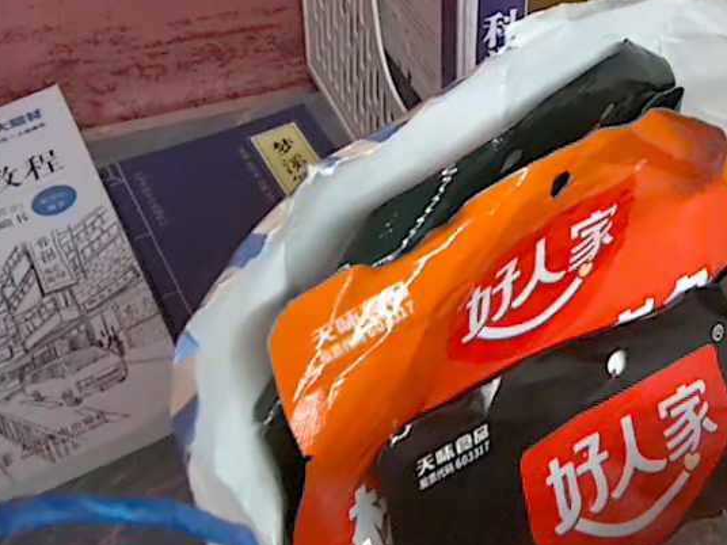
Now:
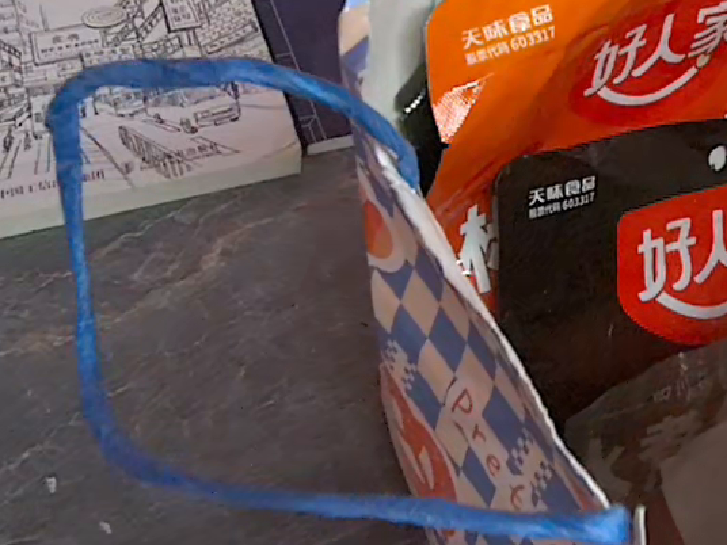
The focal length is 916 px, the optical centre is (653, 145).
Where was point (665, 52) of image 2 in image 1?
[543, 275]
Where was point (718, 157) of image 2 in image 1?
[617, 363]
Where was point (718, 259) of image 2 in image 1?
[634, 467]
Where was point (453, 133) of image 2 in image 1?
[317, 437]
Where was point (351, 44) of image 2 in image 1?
[183, 398]
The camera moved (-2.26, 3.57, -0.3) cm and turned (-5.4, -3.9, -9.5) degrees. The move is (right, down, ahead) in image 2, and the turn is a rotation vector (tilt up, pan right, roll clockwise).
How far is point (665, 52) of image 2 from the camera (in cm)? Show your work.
Match in image 1: (543, 275)
Lens distortion: small, but non-square pixels can throw off triangulation
Depth ≈ 30.6 cm
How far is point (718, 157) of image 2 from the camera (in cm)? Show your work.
Match in image 1: (617, 363)
Lens distortion: small, but non-square pixels can throw off triangulation
Depth ≈ 33.0 cm
